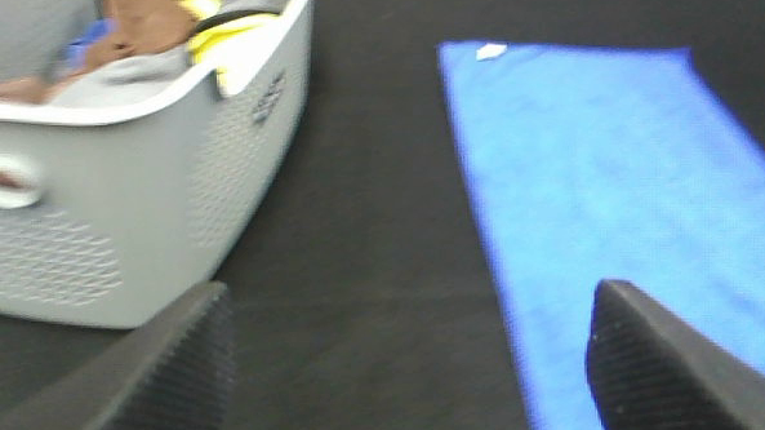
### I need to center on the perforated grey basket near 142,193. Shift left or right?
Left, as far as I can tell.

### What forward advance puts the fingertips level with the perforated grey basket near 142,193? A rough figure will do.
Estimated 21 centimetres.

